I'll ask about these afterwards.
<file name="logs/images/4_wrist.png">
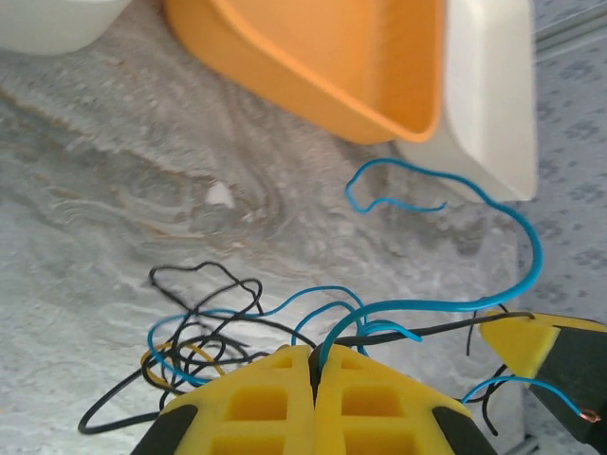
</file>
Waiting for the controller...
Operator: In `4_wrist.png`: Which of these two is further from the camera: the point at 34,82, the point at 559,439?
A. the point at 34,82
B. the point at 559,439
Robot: B
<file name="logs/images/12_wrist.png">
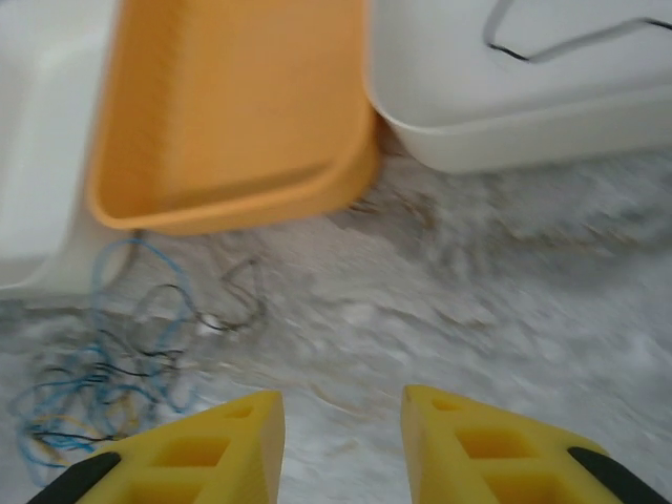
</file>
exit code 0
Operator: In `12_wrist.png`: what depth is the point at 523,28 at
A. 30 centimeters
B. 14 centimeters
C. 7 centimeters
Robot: A
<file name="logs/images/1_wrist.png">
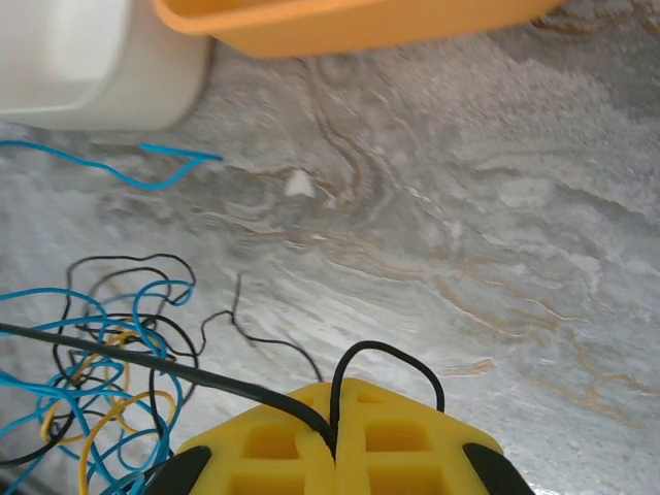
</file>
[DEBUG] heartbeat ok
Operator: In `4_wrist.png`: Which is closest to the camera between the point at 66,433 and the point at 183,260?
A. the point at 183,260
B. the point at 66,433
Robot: B
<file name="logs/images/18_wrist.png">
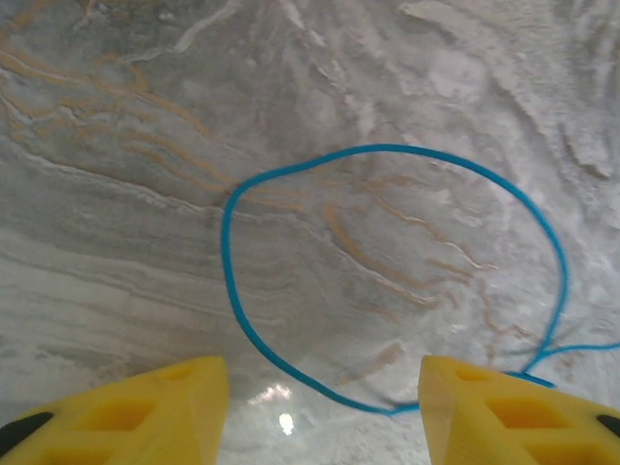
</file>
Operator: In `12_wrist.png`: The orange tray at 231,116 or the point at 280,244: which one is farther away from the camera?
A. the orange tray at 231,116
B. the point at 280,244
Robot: A
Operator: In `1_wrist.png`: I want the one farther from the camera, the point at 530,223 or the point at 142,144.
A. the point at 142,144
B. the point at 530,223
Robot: A
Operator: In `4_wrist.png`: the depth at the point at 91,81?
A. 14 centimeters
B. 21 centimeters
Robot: B
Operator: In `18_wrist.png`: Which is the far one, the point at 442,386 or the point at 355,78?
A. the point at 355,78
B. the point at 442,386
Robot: A
